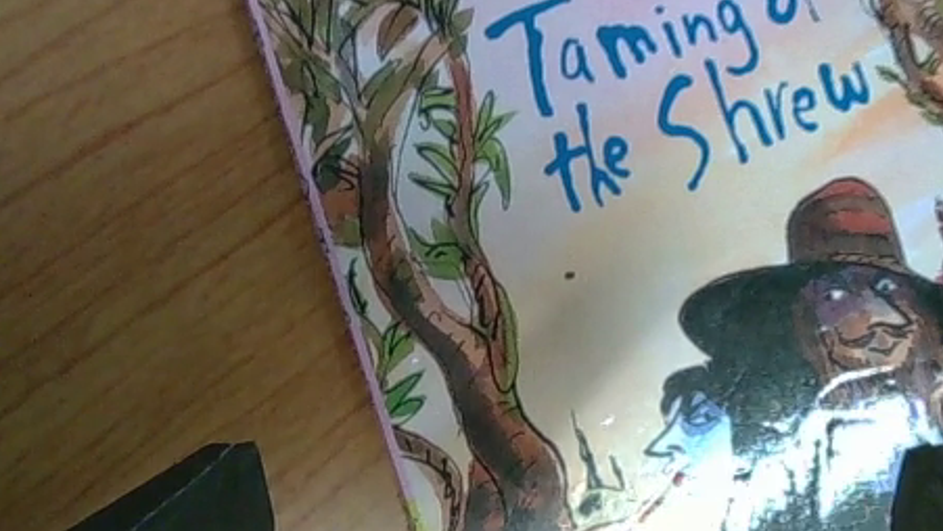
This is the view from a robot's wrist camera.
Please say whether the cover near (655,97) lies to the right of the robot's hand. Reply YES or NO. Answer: YES
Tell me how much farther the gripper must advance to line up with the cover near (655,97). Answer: about 5.6 cm
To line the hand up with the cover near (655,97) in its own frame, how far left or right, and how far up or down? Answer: 1.2 cm right, 3.1 cm up
